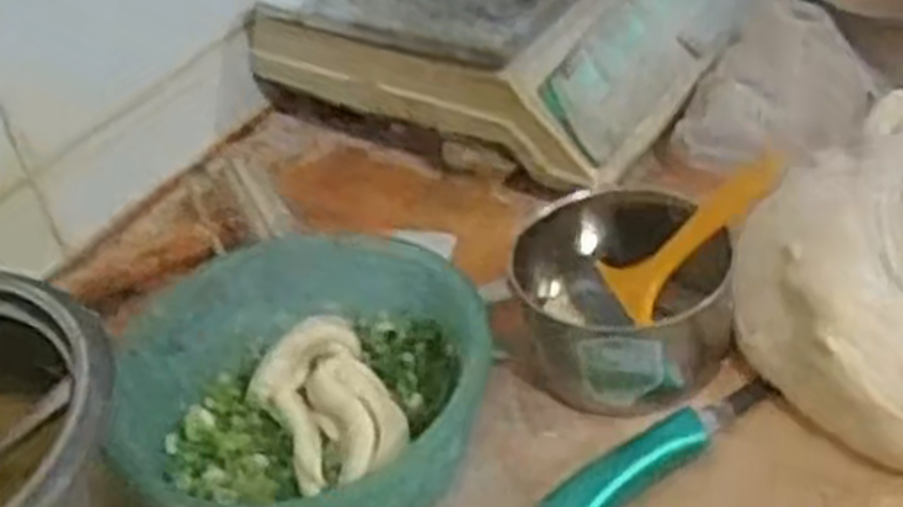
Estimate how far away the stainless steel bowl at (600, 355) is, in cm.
74.5
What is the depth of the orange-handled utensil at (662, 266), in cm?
73.6
